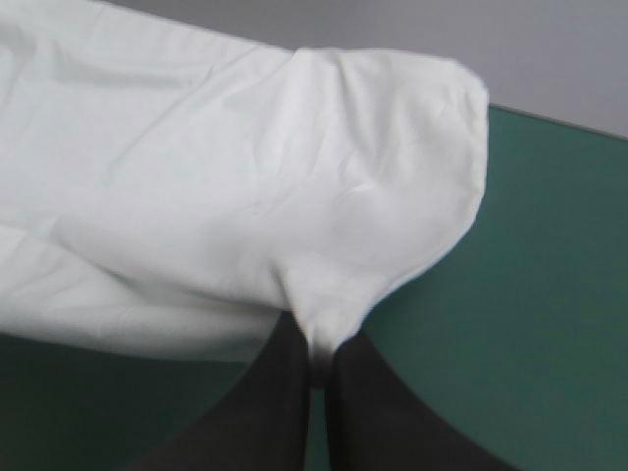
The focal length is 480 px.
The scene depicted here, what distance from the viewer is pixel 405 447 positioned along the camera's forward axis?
6.4 centimetres

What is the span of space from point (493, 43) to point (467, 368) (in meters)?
0.276

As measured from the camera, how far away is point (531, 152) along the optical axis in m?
0.378

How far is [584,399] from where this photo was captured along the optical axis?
0.314 metres

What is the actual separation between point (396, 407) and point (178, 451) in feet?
0.109

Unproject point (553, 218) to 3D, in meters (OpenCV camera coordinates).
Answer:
(0.176, 0.004, 0.357)

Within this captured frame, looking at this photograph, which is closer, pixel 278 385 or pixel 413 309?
pixel 278 385

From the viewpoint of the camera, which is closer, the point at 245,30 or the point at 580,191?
the point at 580,191

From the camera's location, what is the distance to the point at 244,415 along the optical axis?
0.238ft

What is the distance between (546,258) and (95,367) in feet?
1.066

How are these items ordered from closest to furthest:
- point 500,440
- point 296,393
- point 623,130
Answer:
point 296,393 < point 500,440 < point 623,130

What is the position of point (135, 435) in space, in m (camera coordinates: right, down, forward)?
(-0.116, 0.146, 0.321)

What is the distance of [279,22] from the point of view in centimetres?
44.7

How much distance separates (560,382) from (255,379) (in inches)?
11.87

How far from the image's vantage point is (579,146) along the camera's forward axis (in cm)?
37.7

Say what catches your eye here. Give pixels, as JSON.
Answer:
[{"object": "T-shirt", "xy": [244, 166]}]

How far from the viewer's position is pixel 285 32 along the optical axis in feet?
1.455

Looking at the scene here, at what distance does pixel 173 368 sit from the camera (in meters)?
0.336
